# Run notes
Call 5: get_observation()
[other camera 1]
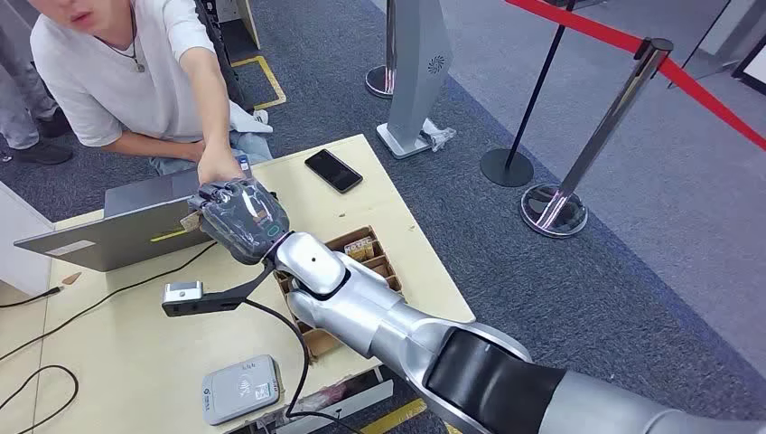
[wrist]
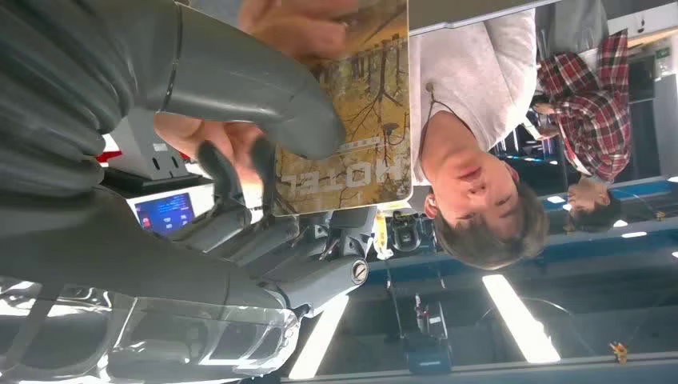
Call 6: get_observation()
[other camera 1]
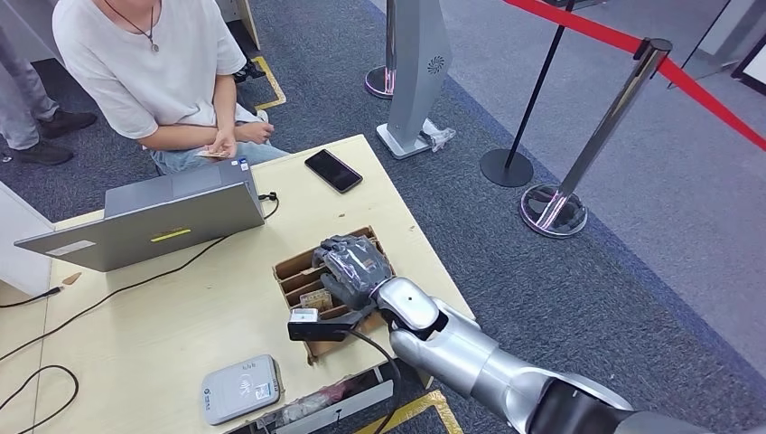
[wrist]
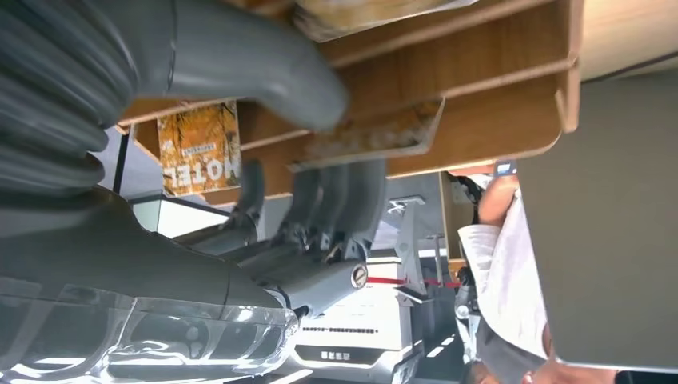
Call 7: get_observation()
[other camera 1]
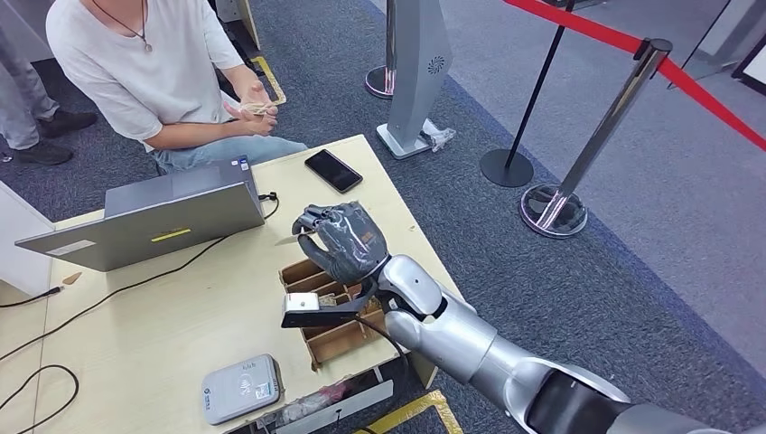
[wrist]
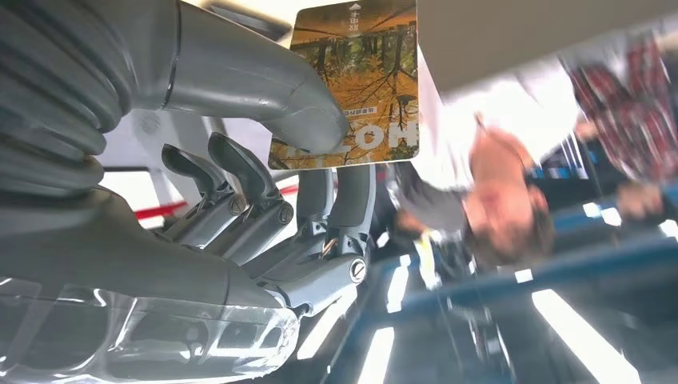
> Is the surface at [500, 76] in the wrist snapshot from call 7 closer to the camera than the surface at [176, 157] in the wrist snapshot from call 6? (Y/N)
N
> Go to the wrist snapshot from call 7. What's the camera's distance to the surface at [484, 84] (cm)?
~26.4 cm
